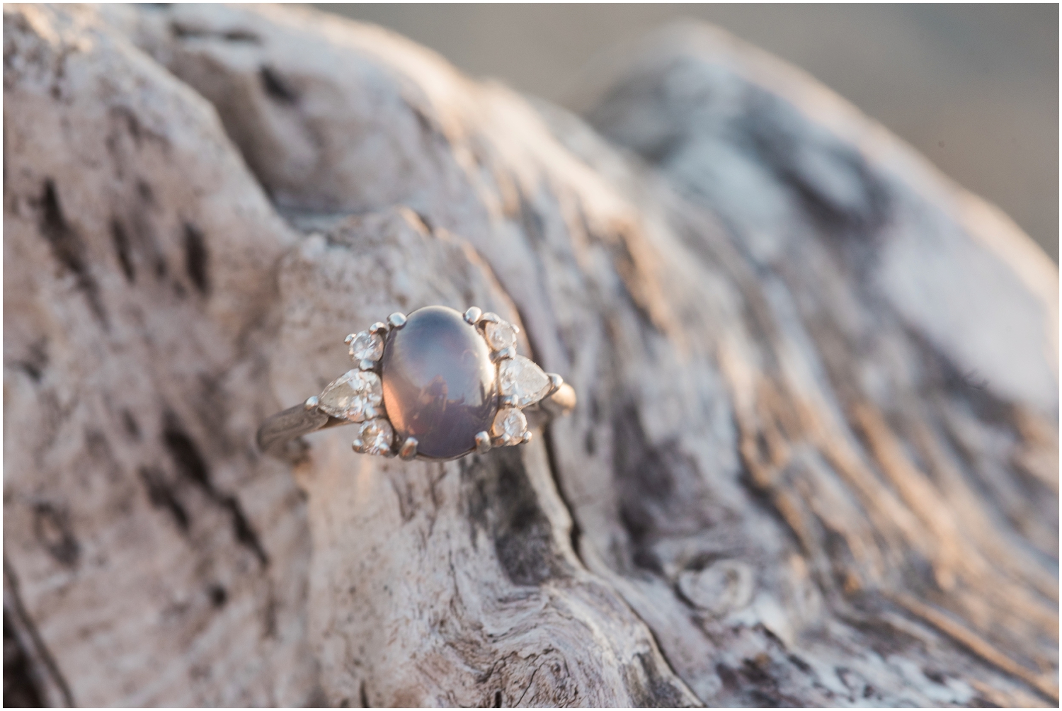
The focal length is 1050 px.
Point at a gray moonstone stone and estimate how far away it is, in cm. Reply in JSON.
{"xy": [439, 383], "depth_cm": 6.2}
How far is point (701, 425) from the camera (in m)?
0.081
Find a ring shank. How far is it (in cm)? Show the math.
Pixel: (321, 421)
Endpoints: (260, 430), (573, 402)
Size in the image = sqrt((573 - 260)^2 + (430 - 402)^2) = 314 px
Physical size ≈ 2.0 cm
Distance from the camera = focal length * physical size / size in the image = 1050 * 2.0 / 314 = 6.7 cm
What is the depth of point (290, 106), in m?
0.075
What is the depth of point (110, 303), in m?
0.071
